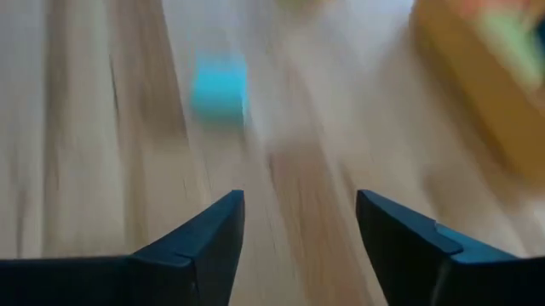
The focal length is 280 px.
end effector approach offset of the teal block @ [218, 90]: 7 centimeters
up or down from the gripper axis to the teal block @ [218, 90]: up
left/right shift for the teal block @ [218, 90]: 4 centimeters left
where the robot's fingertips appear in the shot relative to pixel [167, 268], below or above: above
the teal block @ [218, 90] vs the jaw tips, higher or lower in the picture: higher
